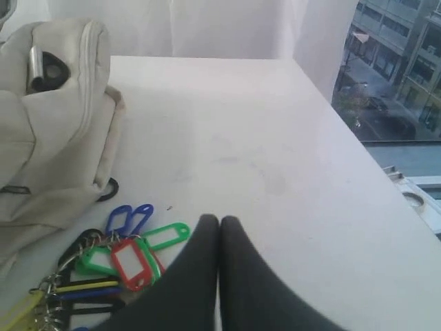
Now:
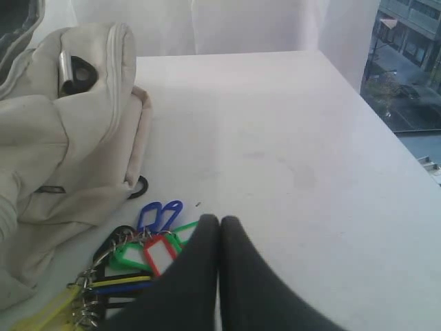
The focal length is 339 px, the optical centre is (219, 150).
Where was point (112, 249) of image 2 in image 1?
[79, 254]
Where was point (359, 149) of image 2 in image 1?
[329, 158]
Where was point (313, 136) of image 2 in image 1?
[286, 143]
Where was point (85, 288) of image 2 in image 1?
[49, 294]
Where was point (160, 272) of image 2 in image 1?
[128, 277]
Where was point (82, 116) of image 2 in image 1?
[51, 115]
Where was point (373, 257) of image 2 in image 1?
[339, 263]
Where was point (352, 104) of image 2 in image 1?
[324, 113]
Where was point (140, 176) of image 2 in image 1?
[111, 178]
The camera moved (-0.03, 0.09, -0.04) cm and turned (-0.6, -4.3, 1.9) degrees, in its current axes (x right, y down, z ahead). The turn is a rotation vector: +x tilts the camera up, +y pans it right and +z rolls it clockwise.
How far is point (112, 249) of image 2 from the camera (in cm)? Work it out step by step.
Same point in image 1: (79, 254)
Lens distortion: small
With the camera's turn undone = (79, 254) rotated by (0.6, 4.3, -1.9) degrees = (112, 251)
Parallax in y = 251 − 249 = 2 px, too small to triangulate
Estimated depth ≈ 30.0 cm
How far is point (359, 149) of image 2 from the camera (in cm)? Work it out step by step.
Same point in image 1: (329, 158)
Lens distortion: small
With the camera's turn undone = (329, 158) rotated by (0.6, 4.3, -1.9) degrees = (358, 150)
Parallax in x = 358 − 359 = -1 px, too small to triangulate
Estimated depth ≈ 43.6 cm
